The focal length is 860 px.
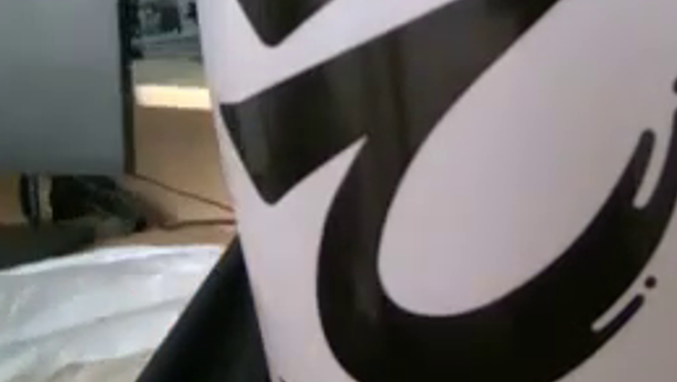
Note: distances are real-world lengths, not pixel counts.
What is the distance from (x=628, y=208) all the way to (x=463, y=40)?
17mm

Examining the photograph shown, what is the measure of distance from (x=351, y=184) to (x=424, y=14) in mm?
15

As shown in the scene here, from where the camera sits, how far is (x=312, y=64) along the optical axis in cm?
6.7

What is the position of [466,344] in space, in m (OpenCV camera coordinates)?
(0.011, 0.013, 0.069)

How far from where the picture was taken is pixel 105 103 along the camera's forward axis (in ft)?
2.644

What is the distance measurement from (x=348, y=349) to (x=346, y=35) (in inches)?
1.08

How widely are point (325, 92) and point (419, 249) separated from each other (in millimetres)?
14

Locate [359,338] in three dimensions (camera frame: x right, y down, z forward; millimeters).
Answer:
(2, 13, 74)

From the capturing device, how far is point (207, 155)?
0.900 meters

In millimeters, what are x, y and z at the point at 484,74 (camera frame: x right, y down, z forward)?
(11, -8, 61)

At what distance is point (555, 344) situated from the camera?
6.6 centimetres

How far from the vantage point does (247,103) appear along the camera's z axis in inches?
2.91

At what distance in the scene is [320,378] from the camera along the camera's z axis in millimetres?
79

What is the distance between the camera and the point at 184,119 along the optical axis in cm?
90.0

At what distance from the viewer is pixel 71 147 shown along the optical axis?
825 mm

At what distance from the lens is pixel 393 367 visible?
0.073 meters
